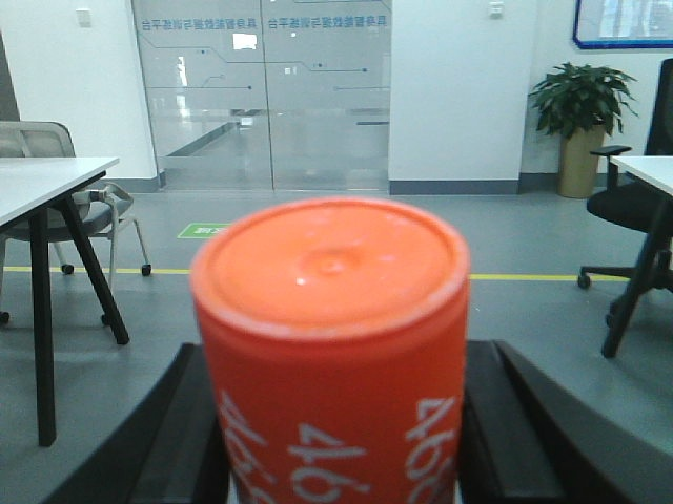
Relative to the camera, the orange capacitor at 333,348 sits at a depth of 68 mm.
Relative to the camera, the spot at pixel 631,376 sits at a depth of 1778 mm.
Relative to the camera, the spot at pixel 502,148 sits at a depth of 3761 mm.
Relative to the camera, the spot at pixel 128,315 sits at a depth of 2266 mm.
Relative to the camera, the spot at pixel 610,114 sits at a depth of 3457 mm.
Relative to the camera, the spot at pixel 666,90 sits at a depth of 2294 mm.
